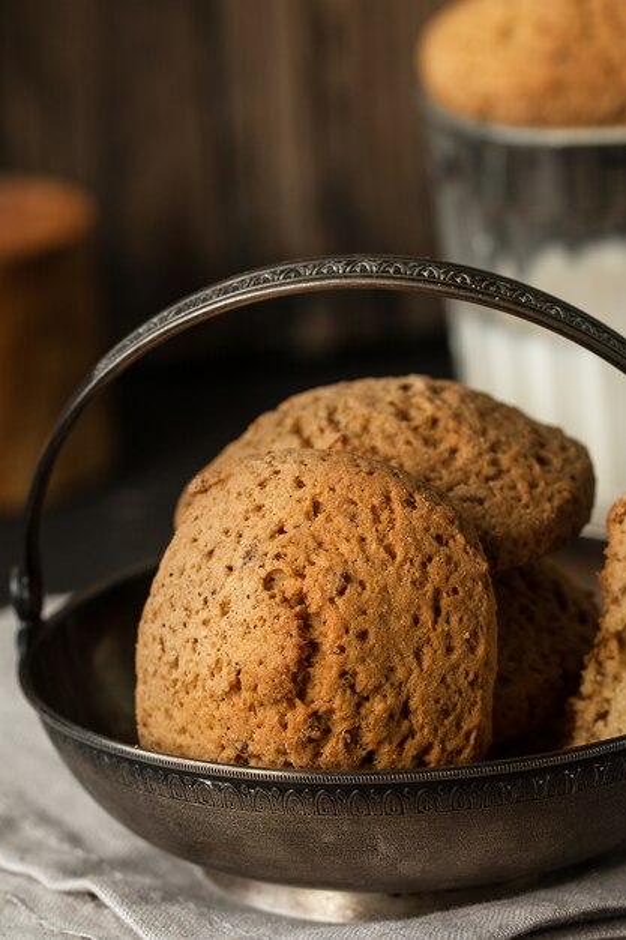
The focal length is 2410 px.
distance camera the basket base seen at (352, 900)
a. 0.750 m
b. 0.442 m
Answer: b. 0.442 m
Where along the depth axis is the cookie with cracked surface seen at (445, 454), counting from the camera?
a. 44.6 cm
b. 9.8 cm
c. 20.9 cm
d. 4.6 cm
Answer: a. 44.6 cm
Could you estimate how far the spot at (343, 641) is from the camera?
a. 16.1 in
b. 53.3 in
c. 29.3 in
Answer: a. 16.1 in
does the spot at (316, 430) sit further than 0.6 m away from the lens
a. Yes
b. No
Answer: b. No
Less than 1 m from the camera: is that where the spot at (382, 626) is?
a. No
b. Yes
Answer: b. Yes
